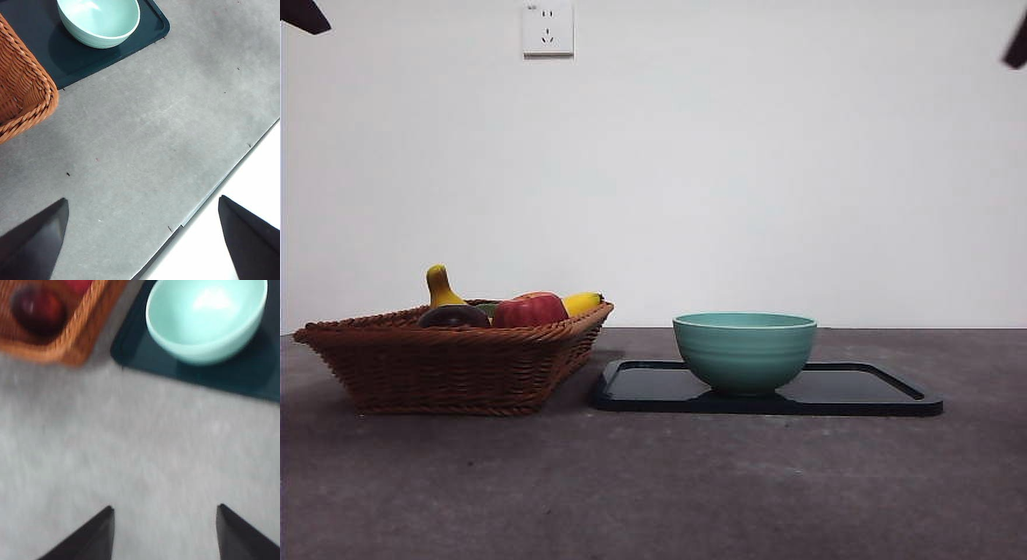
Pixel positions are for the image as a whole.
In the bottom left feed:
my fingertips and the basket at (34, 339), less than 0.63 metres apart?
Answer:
Yes.
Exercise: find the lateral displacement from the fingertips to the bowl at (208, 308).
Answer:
That's 5.1 centimetres right.
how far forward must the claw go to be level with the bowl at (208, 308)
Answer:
30.3 centimetres in the pointing direction.
